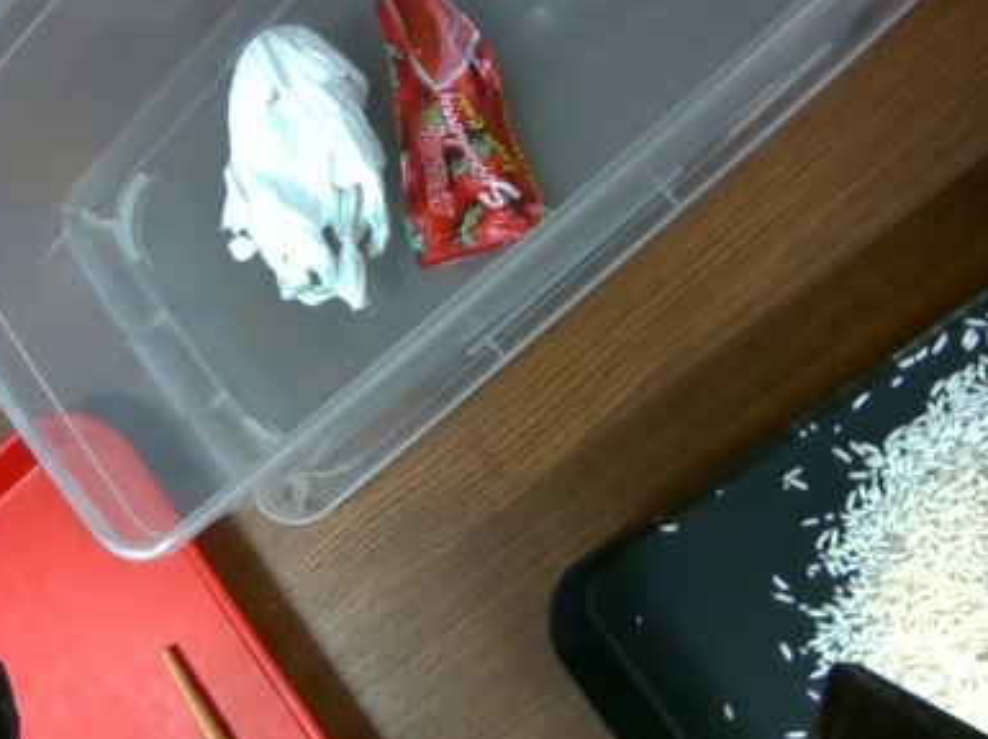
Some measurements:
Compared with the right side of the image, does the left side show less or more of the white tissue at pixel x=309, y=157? More.
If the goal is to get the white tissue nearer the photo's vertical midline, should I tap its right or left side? Left.
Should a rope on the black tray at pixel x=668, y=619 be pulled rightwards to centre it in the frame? No.
